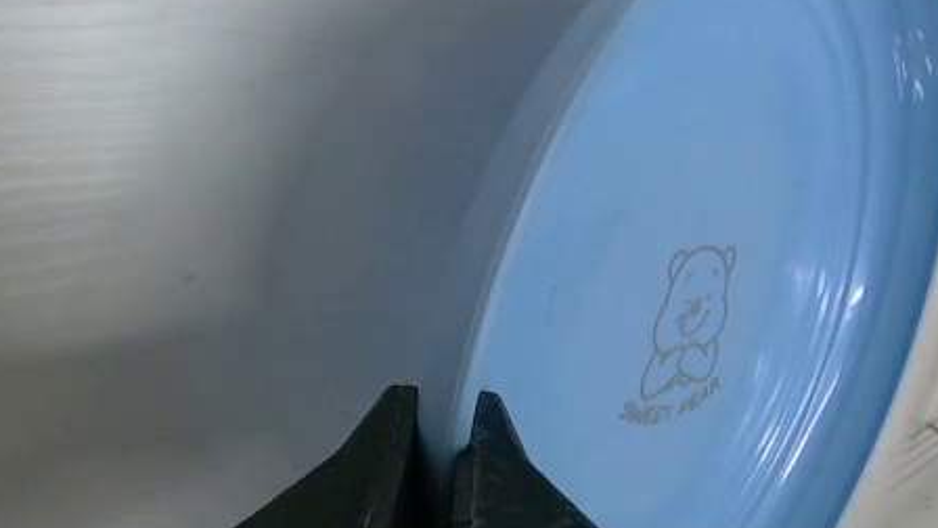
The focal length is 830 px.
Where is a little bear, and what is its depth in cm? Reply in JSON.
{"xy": [691, 319], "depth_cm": 20.0}
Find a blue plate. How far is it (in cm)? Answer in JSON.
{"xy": [702, 237], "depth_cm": 19.0}
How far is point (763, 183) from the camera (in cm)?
19.9
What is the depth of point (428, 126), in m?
0.175
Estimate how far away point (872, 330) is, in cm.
25.0
